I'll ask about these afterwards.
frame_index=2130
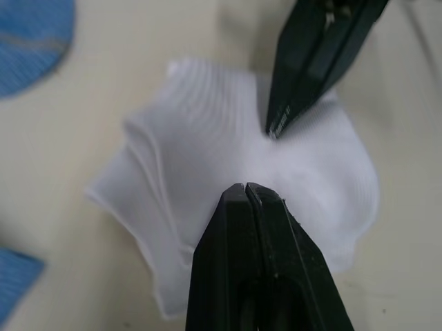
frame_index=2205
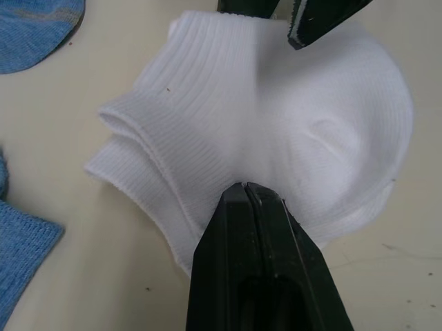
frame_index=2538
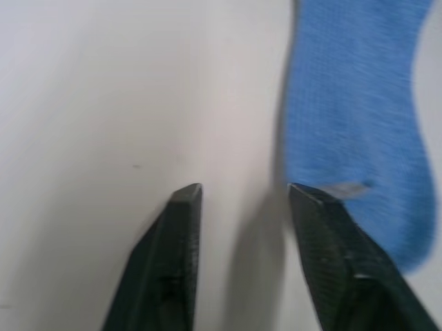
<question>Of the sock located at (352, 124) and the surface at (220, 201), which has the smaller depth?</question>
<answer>The surface at (220, 201).</answer>
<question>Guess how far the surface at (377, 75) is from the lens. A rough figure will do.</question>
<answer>153 millimetres.</answer>
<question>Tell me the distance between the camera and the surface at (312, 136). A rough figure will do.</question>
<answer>122 millimetres.</answer>
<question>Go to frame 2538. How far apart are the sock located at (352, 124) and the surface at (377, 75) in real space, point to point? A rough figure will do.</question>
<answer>46 millimetres.</answer>
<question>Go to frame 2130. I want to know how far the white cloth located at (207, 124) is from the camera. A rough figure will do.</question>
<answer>112 millimetres.</answer>
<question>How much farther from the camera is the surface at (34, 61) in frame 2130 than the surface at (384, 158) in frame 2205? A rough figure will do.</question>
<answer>56 millimetres.</answer>
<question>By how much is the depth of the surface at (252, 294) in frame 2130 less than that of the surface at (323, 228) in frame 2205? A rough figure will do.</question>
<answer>37 millimetres.</answer>
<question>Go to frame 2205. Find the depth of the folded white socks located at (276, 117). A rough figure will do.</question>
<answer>104 millimetres.</answer>
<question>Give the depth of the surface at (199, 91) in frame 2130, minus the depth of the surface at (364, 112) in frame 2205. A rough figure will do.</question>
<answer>21 millimetres.</answer>
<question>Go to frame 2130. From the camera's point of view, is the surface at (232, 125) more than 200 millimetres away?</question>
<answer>No.</answer>
